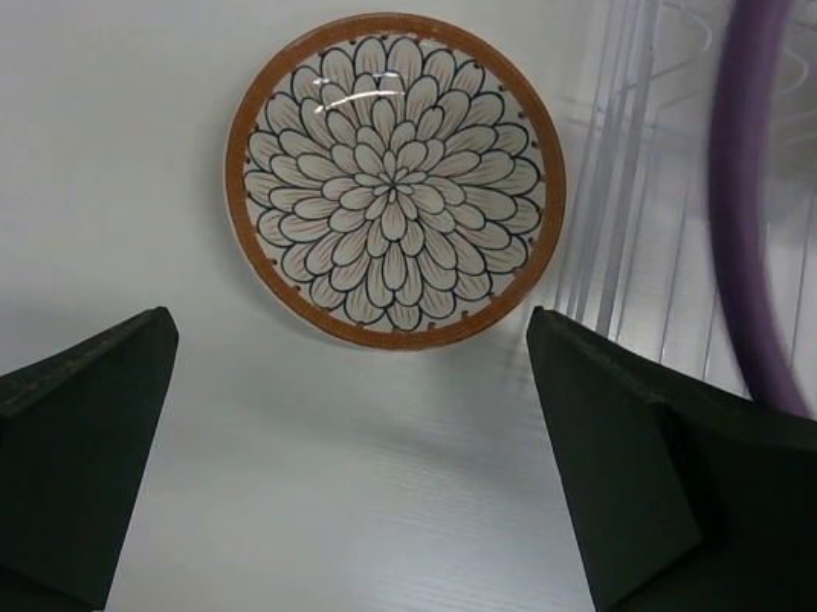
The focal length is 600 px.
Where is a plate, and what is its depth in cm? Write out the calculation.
Location: (394, 173)
Opposite edges: (226, 181), (564, 181)
Size in pixels = 564 − 226 = 338 px
Actual size ≈ 20.2 cm
Depth = focal length × actual size ÷ size in pixels = 600 × 20.2 ÷ 338 = 35.9 cm
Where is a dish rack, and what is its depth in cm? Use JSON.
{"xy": [636, 280], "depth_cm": 40.0}
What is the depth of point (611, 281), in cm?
39.8
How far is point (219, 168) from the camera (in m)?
0.375
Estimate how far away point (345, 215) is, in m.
0.372
